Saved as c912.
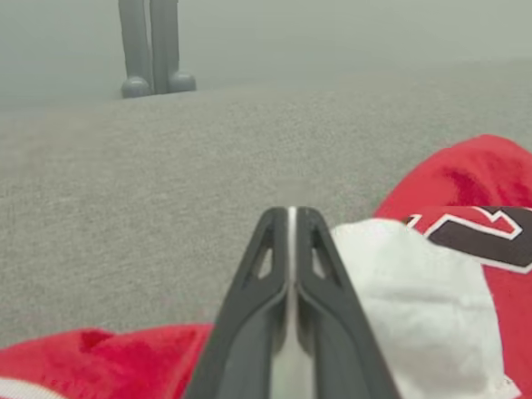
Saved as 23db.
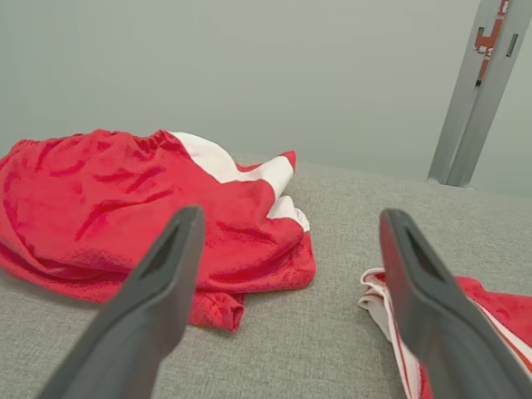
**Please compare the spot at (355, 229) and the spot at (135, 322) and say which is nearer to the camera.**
The spot at (135, 322)

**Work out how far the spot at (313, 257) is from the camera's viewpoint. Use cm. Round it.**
Approximately 32 cm

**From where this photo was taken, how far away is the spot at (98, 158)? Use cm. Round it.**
Approximately 36 cm

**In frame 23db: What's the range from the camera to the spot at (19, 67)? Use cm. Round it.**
Approximately 79 cm

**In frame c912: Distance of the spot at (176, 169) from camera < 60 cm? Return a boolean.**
True

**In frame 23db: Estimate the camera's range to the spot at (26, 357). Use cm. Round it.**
Approximately 24 cm

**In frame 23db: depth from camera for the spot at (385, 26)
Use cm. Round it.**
Approximately 68 cm

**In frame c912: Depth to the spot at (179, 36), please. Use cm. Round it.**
Approximately 63 cm

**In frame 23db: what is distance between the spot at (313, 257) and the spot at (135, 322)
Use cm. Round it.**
Approximately 25 cm

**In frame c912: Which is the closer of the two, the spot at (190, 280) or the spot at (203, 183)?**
The spot at (190, 280)

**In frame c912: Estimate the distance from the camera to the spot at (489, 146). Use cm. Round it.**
Approximately 26 cm

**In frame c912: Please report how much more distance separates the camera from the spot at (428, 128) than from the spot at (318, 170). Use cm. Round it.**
Approximately 6 cm

